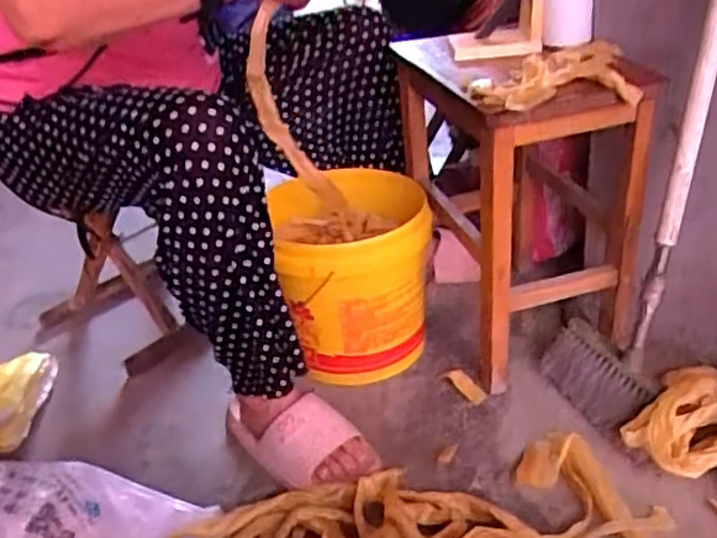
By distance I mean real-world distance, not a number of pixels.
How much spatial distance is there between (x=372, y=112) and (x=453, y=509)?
0.614 meters

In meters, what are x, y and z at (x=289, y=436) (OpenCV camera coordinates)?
(-0.085, 0.207, 0.914)

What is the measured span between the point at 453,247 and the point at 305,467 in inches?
20.10

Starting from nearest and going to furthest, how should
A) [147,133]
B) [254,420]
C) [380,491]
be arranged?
1. [147,133]
2. [380,491]
3. [254,420]

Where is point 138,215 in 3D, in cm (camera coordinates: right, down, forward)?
(-34.0, -8.3, 115.8)

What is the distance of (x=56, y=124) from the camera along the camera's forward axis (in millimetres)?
853

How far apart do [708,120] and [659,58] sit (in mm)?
153

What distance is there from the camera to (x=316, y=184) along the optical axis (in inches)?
41.77

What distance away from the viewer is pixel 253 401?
93.9 cm

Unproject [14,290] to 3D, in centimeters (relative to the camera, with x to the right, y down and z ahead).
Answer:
(-64.4, 4.1, 141.1)

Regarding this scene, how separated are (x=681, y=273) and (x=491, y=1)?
72.3cm

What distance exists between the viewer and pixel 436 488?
0.893 metres

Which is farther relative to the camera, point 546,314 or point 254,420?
point 546,314

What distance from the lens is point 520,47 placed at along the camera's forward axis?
0.950 m

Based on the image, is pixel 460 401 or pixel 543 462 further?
pixel 460 401

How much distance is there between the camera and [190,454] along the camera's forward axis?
101.6 cm

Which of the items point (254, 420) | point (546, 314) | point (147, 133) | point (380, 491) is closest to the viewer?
point (147, 133)

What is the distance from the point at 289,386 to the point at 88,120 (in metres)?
0.371

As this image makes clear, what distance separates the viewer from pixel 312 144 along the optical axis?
1.149 metres

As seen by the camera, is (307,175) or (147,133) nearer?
(147,133)

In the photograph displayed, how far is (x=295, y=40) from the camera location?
1.052m

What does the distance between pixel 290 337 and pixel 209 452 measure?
10.58 inches

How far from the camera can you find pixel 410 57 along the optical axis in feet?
3.366
